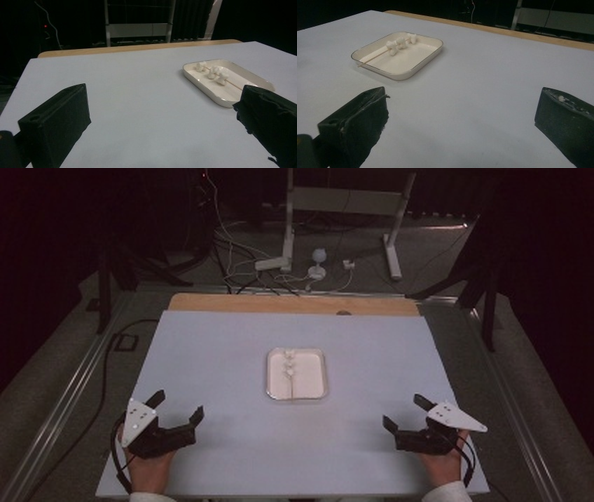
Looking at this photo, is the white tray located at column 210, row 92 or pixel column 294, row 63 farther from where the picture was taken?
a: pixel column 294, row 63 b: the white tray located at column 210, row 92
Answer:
a
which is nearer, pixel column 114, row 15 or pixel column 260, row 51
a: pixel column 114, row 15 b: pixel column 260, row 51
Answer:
b
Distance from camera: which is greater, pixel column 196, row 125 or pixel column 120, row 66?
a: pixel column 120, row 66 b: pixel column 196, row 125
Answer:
a
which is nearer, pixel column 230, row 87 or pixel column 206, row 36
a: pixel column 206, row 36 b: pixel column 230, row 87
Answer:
b
